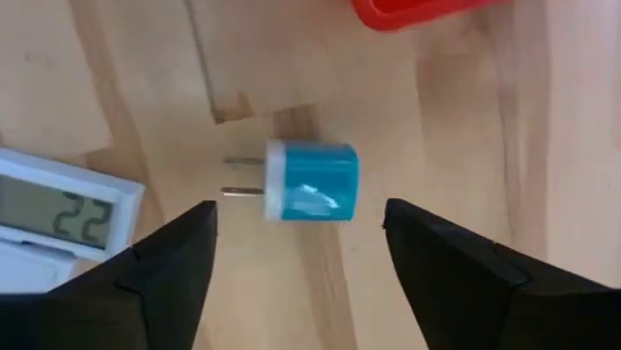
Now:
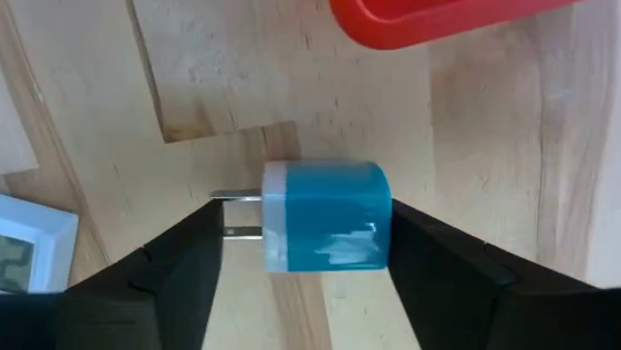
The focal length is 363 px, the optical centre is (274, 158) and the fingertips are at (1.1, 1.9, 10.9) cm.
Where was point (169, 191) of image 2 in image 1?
[216, 163]
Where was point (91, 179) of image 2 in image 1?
[154, 156]
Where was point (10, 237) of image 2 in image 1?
[96, 199]
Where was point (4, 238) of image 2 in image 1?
[91, 200]
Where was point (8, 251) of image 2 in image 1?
[92, 212]
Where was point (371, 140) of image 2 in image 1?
[373, 117]
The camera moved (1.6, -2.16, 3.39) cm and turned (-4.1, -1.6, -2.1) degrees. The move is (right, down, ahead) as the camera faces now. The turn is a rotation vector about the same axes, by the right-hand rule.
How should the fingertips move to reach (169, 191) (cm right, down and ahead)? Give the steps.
In image 1: (216, 163)
Lens distortion: small
Corrected for the turn = (216, 163) rotated by (4.1, 1.6, 2.1) degrees = (227, 135)
Parallax in x = 227 - 169 = 58 px
Pixels from centre = 227 - 274 = -47 px
Depth = (focal length * move right - pixels from centre * move ahead) / parallax = (363 * 1.6 - (-47) * 3.39) / 58 = (580.8 - (-159.33)) / 58 = 740.13 / 58 = 12.8 cm
Right of the camera = (x - centre x) * depth / focal length = (169 - 274) * 12.8 / 363 = -3.7 cm
Down from the camera = (y - centre y) * depth / focal length = (191 - 158) * 12.8 / 363 = 1.2 cm
Offset = (right, down, depth) - fingertips = (-3.7, 1.2, 12.8) - (1.1, 1.9, 10.9) = (-4.8, -0.7, 1.9) cm
Between the fingers? no
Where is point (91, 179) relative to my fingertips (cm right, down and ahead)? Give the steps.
In image 1: (154, 156)
Lens distortion: small
Corrected for the turn = (154, 156) rotated by (4.1, 1.6, 2.1) degrees = (165, 126)
Parallax in x = 165 - 91 = 74 px
Pixels from centre = 165 - 274 = -109 px
Depth = (focal length * move right - pixels from centre * move ahead) / parallax = (363 * 1.6 - (-109) * 3.39) / 74 = (580.8 - (-369.51)) / 74 = 950.31 / 74 = 12.8 cm
Right of the camera = (x - centre x) * depth / focal length = (91 - 274) * 12.8 / 363 = -6.5 cm
Down from the camera = (y - centre y) * depth / focal length = (179 - 158) * 12.8 / 363 = 0.7 cm
Offset = (right, down, depth) - fingertips = (-6.5, 0.7, 12.8) - (1.1, 1.9, 10.9) = (-7.6, -1.2, 1.9) cm
Between the fingers? no
